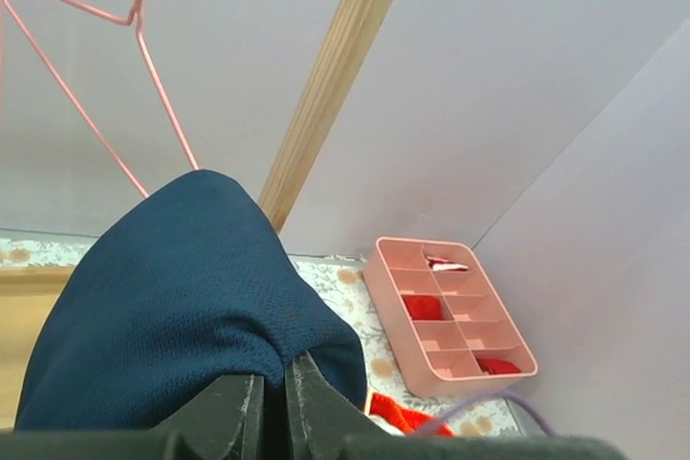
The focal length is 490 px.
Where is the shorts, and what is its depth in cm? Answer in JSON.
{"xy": [171, 305], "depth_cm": 13.3}
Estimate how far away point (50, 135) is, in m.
0.68
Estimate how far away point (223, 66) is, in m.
0.66
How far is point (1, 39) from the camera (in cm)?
57.8
